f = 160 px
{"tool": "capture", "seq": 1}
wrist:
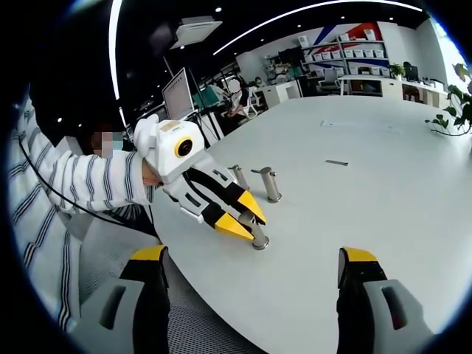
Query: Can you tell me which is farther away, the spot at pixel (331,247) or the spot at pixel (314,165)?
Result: the spot at pixel (314,165)
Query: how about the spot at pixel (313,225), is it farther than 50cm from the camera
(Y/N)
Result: N
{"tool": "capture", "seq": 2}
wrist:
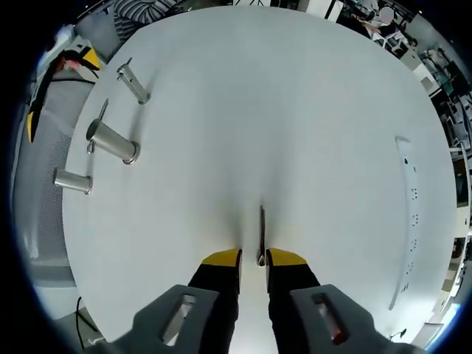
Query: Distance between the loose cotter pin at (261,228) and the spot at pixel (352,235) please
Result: around 9.7cm
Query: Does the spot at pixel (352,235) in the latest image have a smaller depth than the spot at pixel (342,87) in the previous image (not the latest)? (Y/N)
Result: Y
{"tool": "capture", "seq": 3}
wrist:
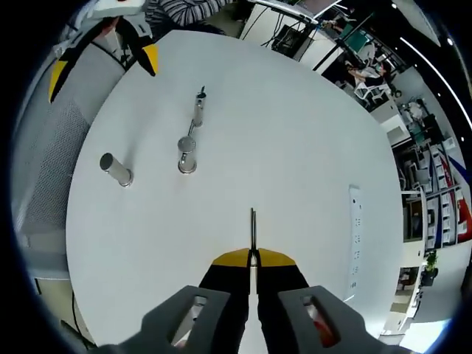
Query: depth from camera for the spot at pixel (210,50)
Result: around 30.0cm
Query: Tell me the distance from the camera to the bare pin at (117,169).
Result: around 13.1cm
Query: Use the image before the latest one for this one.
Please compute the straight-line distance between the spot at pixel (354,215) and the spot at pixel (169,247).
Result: around 18.2cm
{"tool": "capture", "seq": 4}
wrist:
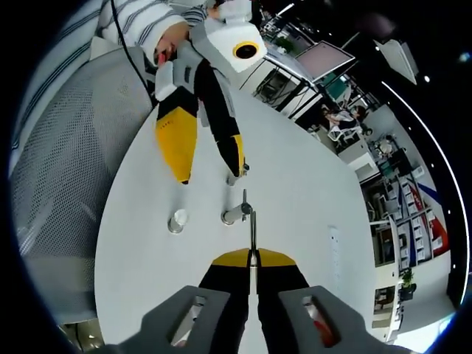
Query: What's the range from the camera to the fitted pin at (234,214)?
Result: around 23.9cm
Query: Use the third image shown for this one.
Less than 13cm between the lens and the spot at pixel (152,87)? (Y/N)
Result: N
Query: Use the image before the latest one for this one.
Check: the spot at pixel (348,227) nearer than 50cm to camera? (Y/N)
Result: Y
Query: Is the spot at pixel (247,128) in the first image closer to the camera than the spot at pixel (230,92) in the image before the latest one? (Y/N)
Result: N
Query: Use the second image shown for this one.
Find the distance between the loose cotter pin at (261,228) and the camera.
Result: around 12.6cm
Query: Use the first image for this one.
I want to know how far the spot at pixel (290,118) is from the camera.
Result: around 65.7cm
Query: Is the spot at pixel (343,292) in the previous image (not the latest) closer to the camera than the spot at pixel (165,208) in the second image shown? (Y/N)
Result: N
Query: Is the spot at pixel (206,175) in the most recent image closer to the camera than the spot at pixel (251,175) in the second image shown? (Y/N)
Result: N
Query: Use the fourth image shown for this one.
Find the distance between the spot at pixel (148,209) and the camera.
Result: around 20.5cm
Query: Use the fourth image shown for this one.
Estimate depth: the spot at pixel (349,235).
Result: around 50.9cm
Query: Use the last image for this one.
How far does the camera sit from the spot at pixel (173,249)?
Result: around 20.0cm
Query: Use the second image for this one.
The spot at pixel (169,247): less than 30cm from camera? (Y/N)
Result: Y
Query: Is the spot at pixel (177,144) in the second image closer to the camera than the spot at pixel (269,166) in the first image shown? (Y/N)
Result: Y
